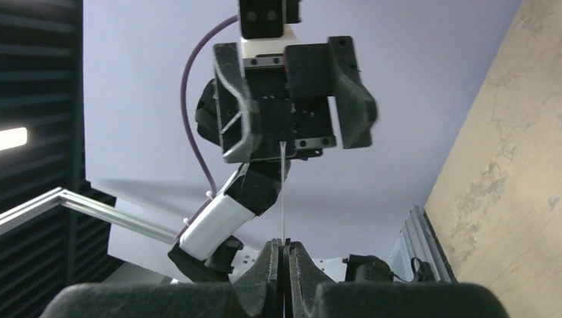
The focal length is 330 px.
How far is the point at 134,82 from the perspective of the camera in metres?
0.83

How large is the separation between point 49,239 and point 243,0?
4.22m

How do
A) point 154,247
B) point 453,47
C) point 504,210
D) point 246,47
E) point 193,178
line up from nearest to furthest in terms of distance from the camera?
point 246,47
point 504,210
point 453,47
point 193,178
point 154,247

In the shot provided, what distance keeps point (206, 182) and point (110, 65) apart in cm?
37.2

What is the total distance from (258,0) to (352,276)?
16.48 inches

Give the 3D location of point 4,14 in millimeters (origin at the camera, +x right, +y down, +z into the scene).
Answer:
(-1950, -1022, 2399)

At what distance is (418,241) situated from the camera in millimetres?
669

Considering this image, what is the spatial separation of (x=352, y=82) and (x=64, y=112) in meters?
3.46

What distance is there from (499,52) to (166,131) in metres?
0.75

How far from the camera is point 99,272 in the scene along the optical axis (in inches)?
167.37

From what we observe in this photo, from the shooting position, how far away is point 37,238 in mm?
3395

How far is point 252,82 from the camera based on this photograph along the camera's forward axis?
308 mm

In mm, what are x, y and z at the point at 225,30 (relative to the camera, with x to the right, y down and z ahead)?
(-119, -277, 729)

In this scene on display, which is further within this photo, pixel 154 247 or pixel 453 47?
pixel 154 247

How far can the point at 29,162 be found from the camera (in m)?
2.88

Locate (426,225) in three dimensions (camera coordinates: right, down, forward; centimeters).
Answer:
(30.1, 13.9, 67.4)

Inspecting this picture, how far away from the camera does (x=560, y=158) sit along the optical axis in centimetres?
35.6

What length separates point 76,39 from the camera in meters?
2.94

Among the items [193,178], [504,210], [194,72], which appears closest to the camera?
[504,210]

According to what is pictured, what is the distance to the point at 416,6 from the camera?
2.090ft

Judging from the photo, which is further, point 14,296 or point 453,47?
point 14,296

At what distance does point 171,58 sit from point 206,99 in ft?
1.62

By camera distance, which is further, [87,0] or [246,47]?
[87,0]
